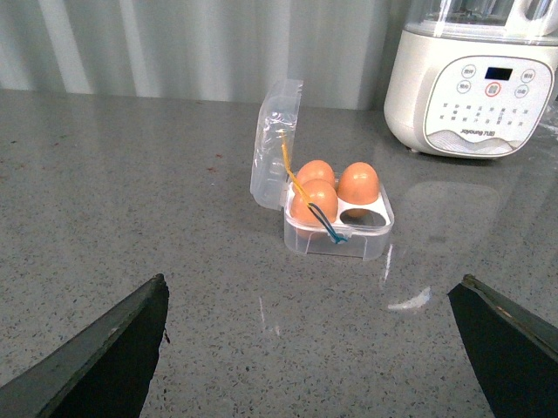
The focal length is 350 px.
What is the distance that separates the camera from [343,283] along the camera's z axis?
0.294 meters

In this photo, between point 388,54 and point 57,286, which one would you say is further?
point 388,54

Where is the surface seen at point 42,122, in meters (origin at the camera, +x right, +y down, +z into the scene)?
(-0.412, -0.160, 0.600)

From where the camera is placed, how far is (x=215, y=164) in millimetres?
481

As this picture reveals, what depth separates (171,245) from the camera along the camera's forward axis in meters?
0.327

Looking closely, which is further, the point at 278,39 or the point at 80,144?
the point at 278,39

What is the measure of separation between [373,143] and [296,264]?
342 millimetres

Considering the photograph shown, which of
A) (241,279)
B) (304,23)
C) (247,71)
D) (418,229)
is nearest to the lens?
(241,279)

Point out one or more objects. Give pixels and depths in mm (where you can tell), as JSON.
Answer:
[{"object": "clear lid", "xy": [276, 140]}, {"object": "box", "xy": [339, 245], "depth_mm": 313}, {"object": "yellow-and-blue cord", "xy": [330, 230]}]

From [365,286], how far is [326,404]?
0.364ft

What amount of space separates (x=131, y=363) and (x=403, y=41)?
57.9 centimetres

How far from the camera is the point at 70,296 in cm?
26.9

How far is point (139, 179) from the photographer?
43.5 centimetres

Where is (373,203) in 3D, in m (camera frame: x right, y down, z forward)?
(0.092, -0.011, 0.339)

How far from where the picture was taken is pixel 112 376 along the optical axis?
72 millimetres

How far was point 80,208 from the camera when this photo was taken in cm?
37.4

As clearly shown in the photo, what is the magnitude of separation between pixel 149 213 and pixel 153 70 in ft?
1.602

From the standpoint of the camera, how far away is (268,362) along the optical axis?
22.8 centimetres
